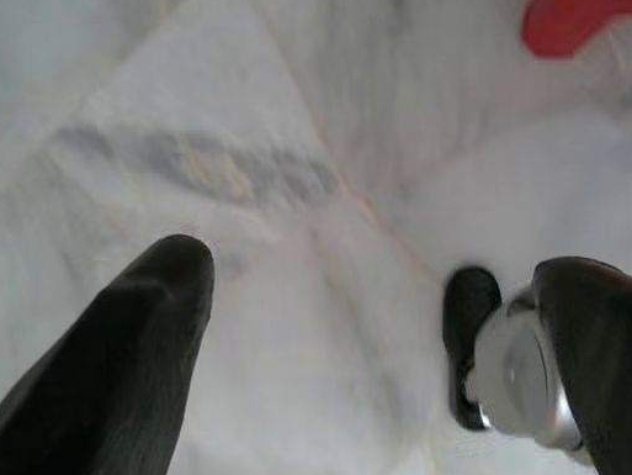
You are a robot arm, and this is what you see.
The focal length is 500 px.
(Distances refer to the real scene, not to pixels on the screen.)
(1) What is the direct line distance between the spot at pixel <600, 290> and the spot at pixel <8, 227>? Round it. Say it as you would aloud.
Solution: Thirty inches
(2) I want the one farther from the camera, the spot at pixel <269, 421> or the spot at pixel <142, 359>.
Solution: The spot at pixel <269, 421>
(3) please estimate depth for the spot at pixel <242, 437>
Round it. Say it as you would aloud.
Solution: Twenty-five inches
